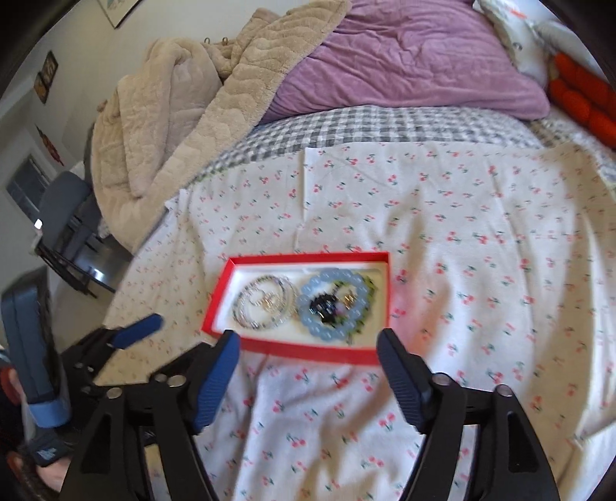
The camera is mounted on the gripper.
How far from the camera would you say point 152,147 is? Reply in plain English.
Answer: About 53.0 cm.
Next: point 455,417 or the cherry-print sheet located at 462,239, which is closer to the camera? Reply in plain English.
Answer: Point 455,417 is the nearer one.
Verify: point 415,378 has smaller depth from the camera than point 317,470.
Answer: yes
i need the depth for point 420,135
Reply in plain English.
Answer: 31.0 cm from the camera.
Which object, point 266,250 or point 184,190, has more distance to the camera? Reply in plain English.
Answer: It's point 184,190.
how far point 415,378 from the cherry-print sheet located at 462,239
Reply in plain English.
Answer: Roughly 21.8 cm in a straight line.
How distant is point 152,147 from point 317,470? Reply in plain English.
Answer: Estimated: 82.4 cm.
